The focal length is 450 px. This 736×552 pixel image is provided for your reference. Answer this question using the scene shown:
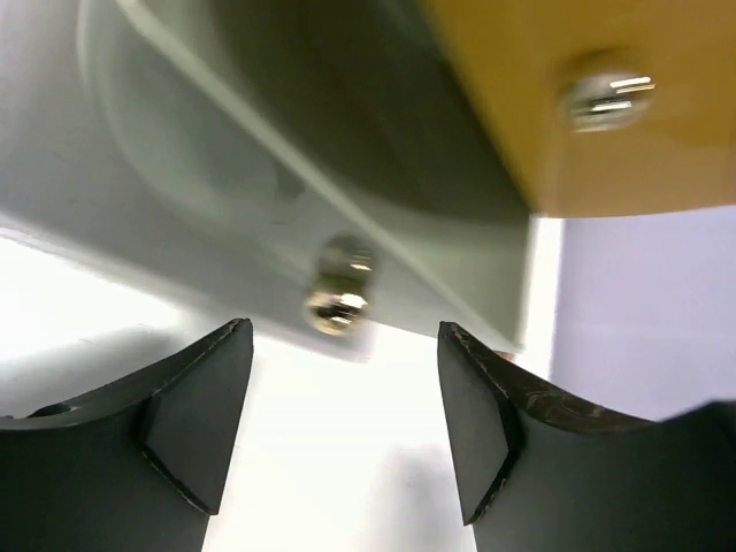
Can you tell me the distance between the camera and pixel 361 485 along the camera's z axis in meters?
0.28

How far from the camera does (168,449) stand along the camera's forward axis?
0.280 feet

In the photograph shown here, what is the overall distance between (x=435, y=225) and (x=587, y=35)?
0.11 meters

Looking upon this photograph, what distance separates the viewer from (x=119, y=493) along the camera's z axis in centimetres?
6.9

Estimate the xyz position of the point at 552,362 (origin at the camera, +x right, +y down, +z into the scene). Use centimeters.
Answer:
(30.1, 12.8, 70.0)

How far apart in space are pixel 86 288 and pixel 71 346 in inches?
0.75

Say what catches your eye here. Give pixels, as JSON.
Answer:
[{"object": "pale grey-green drawer", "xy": [230, 150]}]

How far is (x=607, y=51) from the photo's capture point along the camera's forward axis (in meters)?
0.13

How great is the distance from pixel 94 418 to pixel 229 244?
0.13m

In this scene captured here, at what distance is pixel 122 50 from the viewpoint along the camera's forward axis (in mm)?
70

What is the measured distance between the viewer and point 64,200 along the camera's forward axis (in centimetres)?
14.0

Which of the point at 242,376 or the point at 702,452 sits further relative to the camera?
the point at 242,376

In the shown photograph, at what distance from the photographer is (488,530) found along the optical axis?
3.57 inches

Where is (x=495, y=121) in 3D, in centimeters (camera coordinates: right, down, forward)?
(5.1, -6.0, 17.0)

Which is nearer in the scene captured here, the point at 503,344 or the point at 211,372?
the point at 211,372

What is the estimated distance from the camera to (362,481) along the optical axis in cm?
27.7

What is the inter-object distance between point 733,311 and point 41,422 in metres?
0.81

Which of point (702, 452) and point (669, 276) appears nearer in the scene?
point (702, 452)
